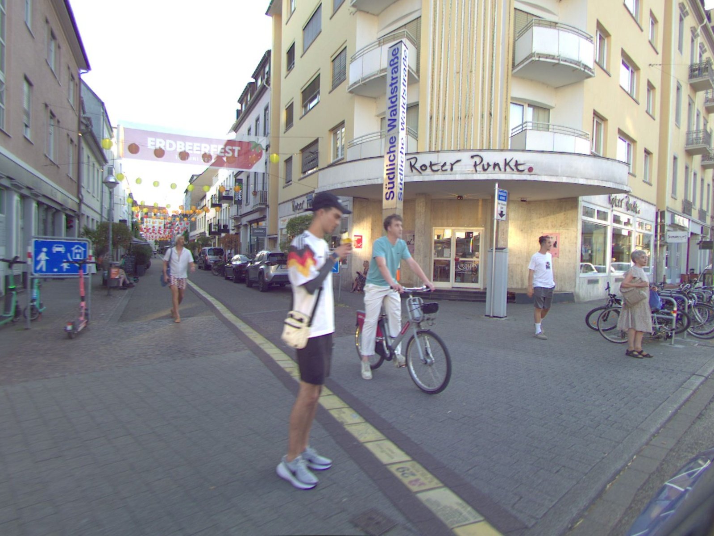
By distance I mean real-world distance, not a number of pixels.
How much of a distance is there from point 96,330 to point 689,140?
3367 cm

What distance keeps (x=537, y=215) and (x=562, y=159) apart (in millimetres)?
4037

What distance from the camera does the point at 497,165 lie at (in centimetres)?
1294

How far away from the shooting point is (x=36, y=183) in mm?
14458

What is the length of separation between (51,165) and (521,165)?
17.6m

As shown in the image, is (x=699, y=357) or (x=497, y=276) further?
(x=497, y=276)

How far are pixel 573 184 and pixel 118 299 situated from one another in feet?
45.4

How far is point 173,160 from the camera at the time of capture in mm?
17656

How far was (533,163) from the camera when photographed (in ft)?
42.4

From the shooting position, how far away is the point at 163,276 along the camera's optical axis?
29.2 feet

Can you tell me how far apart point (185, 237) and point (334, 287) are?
6.97m

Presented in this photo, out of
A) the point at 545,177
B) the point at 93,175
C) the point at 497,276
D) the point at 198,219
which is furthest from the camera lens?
the point at 198,219

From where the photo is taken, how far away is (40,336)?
254 inches

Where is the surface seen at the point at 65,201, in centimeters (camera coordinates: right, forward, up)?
(-1361, 1968, 297)

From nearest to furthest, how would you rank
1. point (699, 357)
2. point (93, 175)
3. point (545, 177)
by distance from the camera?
point (699, 357) → point (545, 177) → point (93, 175)

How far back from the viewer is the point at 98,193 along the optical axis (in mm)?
32991

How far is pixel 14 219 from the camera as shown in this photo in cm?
1227

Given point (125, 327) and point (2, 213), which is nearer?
point (125, 327)

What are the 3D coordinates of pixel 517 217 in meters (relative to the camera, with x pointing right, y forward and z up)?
(5.44, 15.54, 1.67)

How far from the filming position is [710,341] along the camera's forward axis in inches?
351

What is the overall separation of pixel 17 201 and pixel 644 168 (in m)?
25.1

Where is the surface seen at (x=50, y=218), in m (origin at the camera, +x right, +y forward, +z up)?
(-12.81, 17.54, 2.00)

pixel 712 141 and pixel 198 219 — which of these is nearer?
pixel 712 141
